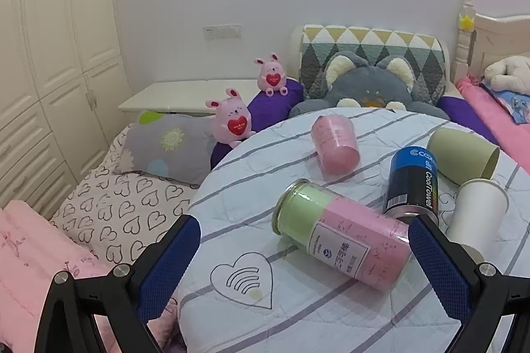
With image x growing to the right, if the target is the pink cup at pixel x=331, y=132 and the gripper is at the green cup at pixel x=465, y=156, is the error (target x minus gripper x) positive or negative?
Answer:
negative
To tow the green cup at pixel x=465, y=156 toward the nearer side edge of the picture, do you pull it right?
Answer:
yes
